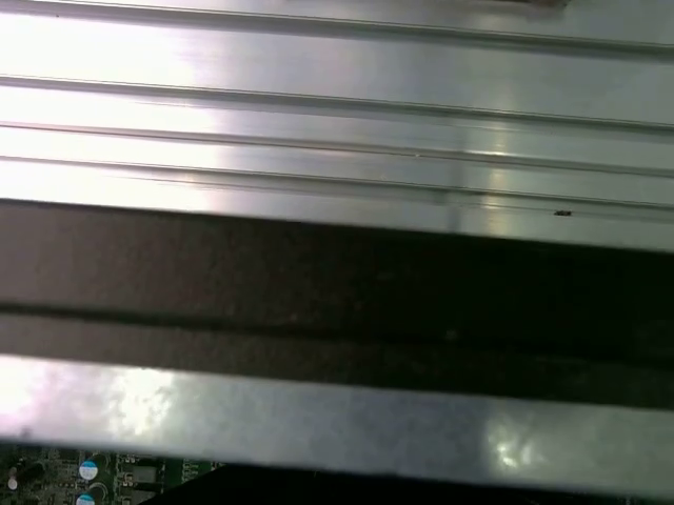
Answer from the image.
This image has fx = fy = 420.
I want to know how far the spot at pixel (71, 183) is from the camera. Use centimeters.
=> Depth: 21.2 cm.
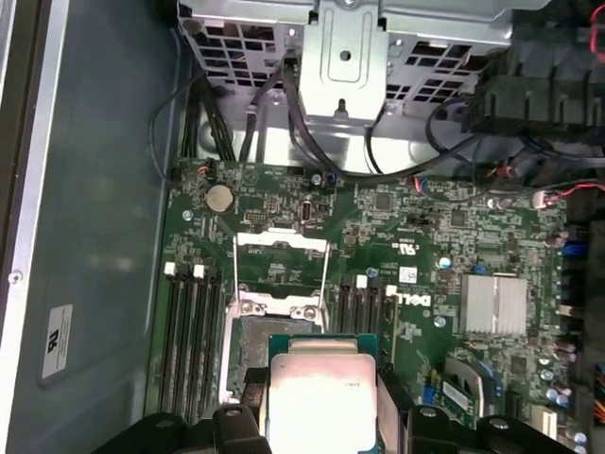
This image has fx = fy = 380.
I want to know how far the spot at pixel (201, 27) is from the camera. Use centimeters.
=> Depth: 22.3 cm.
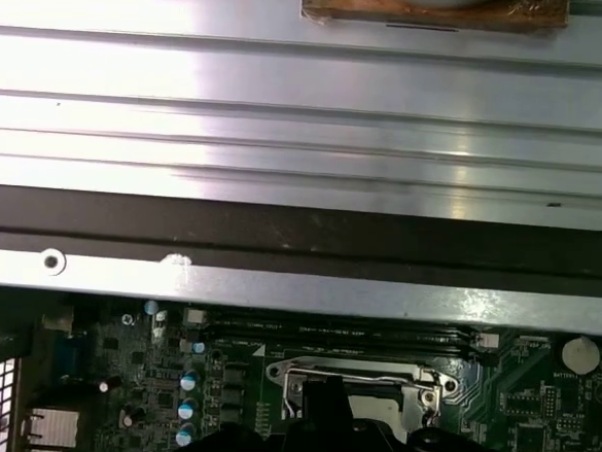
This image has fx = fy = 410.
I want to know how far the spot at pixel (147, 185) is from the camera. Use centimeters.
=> Depth: 25.4 cm.
